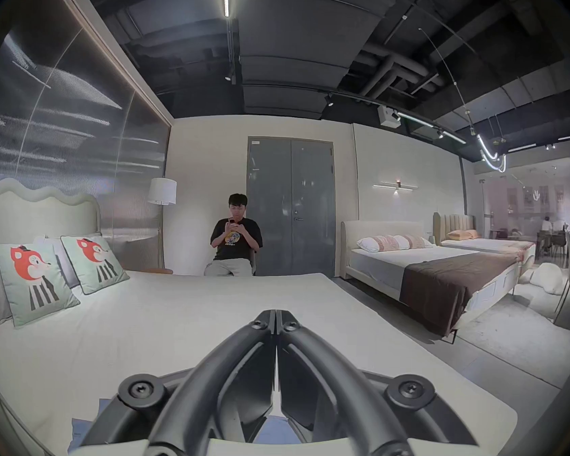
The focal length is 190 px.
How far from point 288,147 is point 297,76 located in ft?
3.957

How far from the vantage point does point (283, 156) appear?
300.8 centimetres

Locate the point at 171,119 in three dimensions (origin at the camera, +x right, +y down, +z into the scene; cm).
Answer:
(-195.8, -189.1, 264.0)

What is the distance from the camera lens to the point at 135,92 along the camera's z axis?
149.7 cm

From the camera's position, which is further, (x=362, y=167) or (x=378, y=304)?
(x=362, y=167)

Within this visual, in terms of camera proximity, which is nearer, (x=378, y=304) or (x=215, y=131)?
(x=378, y=304)

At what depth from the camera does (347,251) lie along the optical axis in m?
2.915

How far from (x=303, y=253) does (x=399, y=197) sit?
2162mm

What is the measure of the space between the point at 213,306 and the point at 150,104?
2861 millimetres

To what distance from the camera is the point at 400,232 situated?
3.048 m

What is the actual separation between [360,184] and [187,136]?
3.105m

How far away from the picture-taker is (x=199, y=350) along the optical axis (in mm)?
470

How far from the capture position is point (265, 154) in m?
2.967

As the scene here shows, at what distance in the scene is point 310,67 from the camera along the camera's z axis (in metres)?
1.812

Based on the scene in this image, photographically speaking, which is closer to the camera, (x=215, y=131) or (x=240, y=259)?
(x=240, y=259)

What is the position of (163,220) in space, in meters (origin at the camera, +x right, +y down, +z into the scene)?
(-1.978, -0.119, 2.735)

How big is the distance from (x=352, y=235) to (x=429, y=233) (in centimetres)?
209.2

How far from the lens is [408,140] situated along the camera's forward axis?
3341 mm

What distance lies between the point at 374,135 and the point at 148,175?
12.979ft

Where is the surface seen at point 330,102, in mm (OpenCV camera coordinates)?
(630, -1704, 2215)

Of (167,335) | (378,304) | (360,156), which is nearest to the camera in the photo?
(167,335)

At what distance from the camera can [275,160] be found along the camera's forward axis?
2.989 meters

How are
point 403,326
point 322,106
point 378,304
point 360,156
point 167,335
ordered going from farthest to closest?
point 360,156, point 322,106, point 378,304, point 403,326, point 167,335
